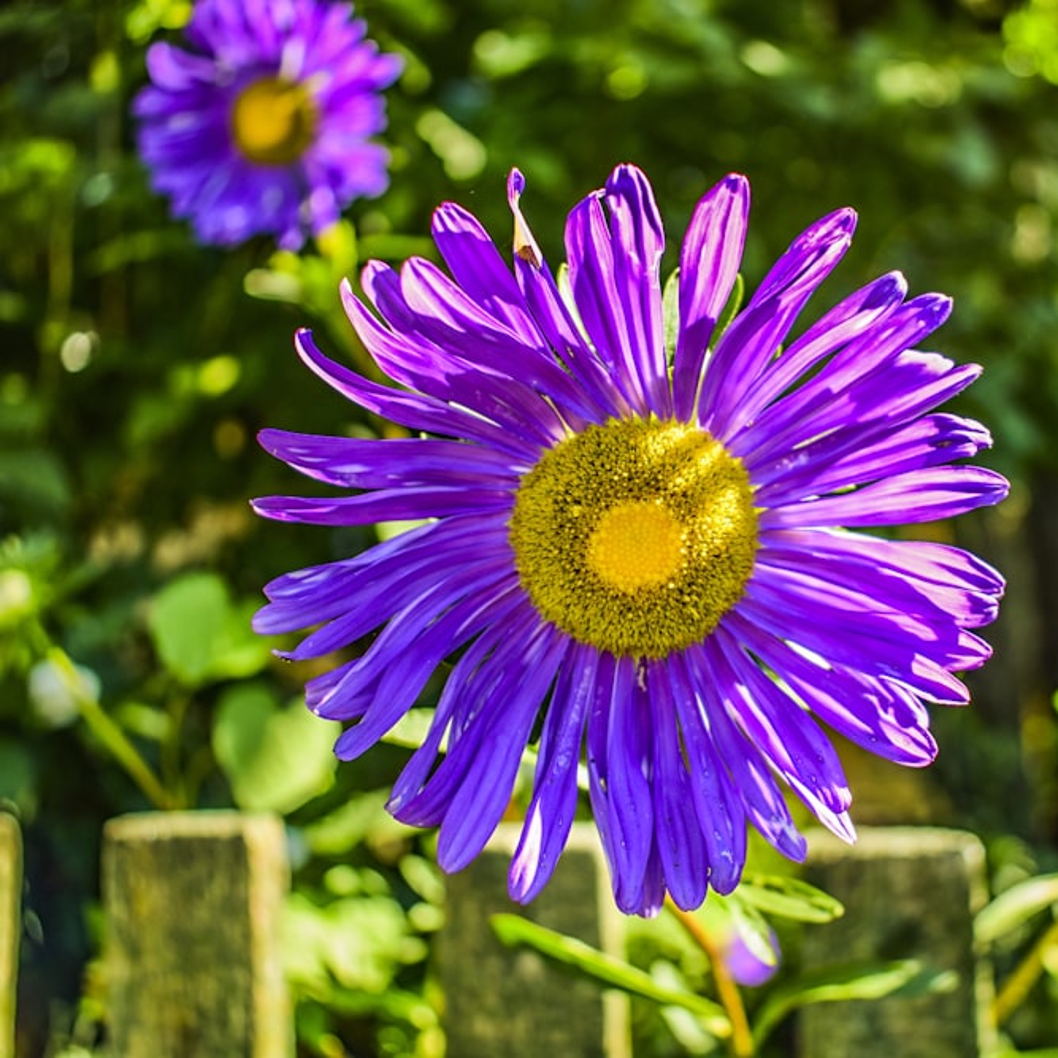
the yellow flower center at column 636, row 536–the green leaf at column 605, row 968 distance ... 67 mm
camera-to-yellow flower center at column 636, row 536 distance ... 269 mm
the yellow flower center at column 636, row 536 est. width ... 29 mm
